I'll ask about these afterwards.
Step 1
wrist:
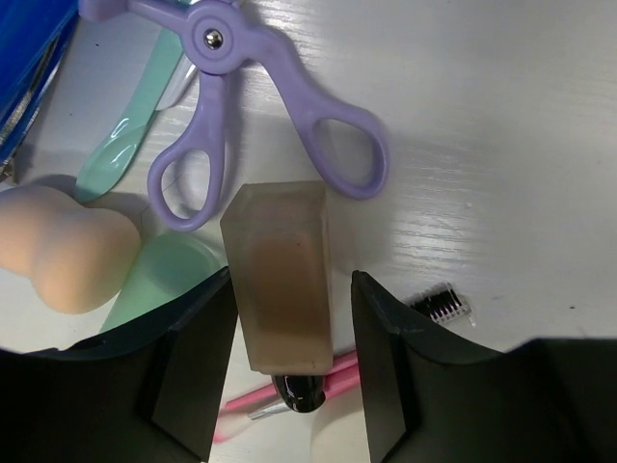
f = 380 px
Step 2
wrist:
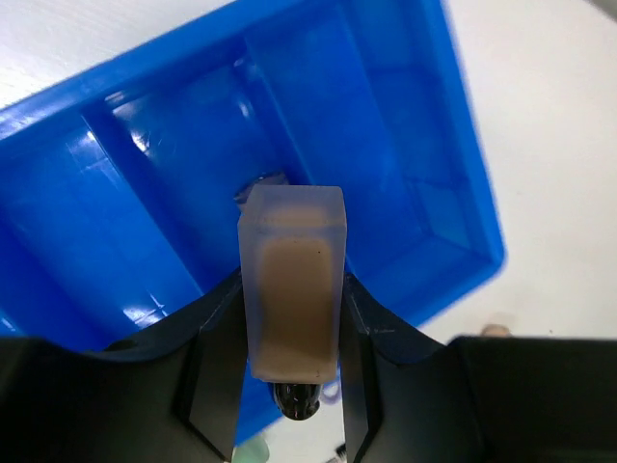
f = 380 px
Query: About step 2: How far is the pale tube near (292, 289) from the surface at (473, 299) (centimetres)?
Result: About 28.5 cm.
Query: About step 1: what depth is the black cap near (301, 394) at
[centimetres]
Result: The black cap near (301, 394) sits about 15.4 cm away.
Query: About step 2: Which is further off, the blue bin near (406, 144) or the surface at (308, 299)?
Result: It would be the blue bin near (406, 144).
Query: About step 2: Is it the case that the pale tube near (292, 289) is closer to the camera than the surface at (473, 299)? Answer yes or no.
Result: Yes.
